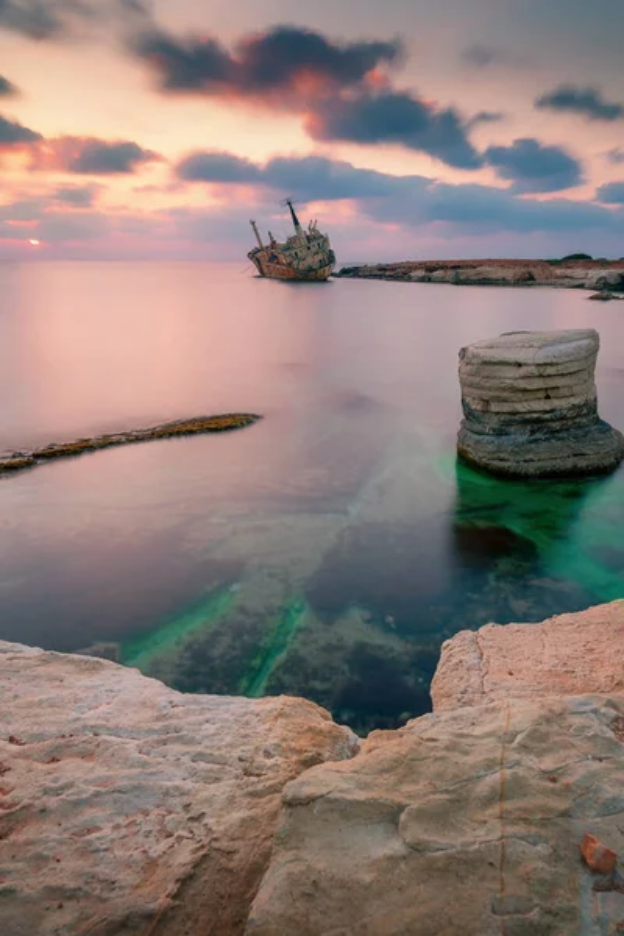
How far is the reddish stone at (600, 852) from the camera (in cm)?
364.1
